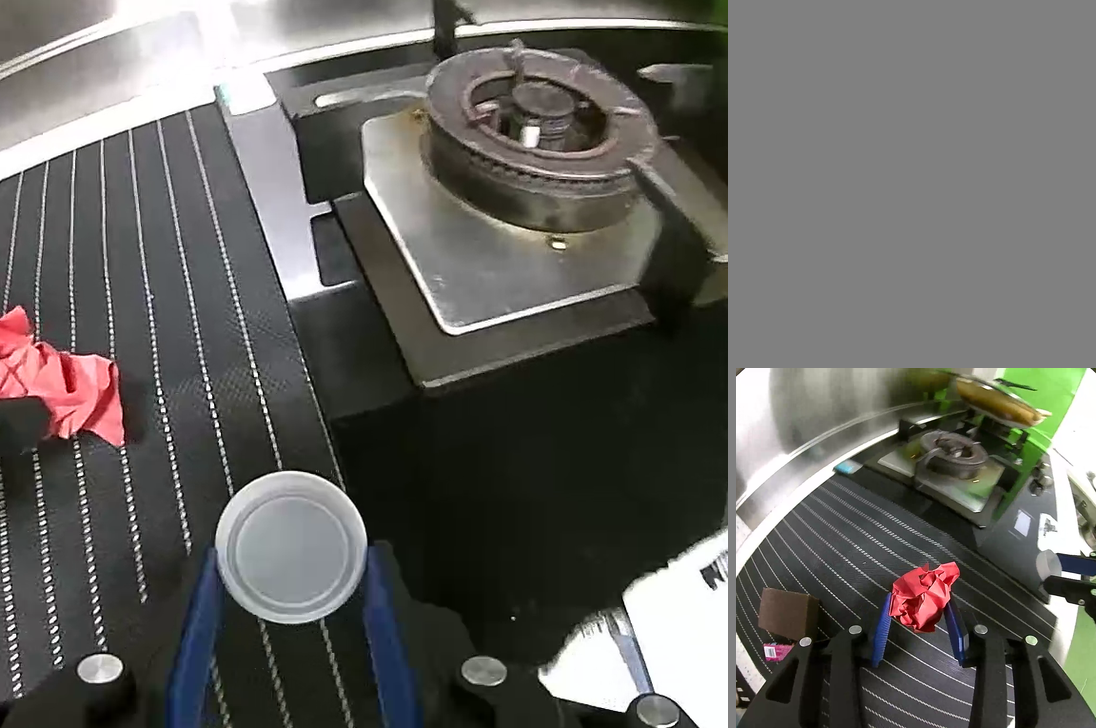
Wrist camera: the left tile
The stiff lid at x=292, y=558 is how far from the camera (centimetres)? Roughly is fine. Write numbers in words.
=> twelve centimetres
Jaw opening for the stiff lid at x=292, y=558 (centimetres)? Roughly is fine. Write numbers in words.
=> three centimetres
